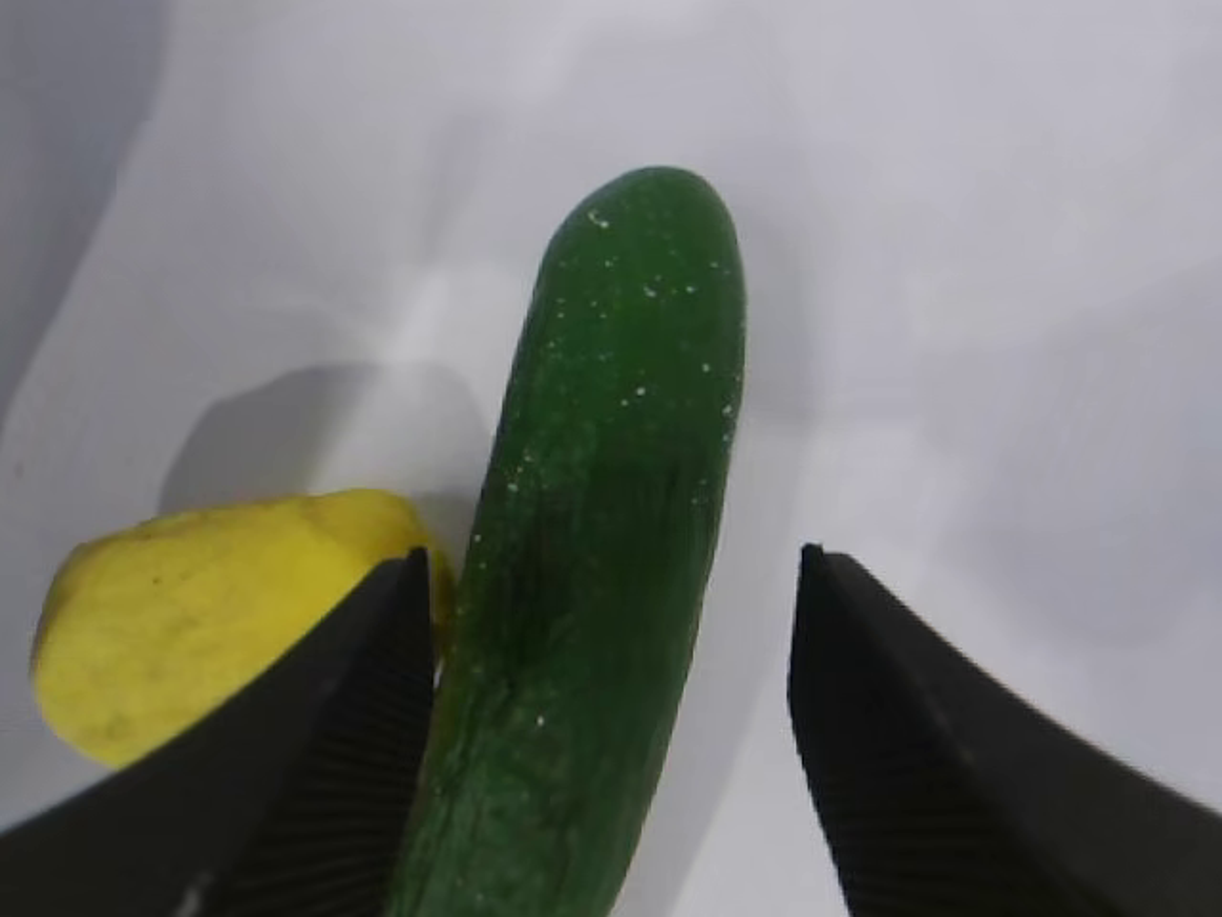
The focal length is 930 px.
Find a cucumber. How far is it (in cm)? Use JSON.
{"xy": [575, 621], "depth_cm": 13.8}
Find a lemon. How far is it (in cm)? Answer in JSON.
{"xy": [167, 612], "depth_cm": 14.4}
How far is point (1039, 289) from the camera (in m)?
0.175
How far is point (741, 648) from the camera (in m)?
0.172
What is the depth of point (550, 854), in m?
0.136
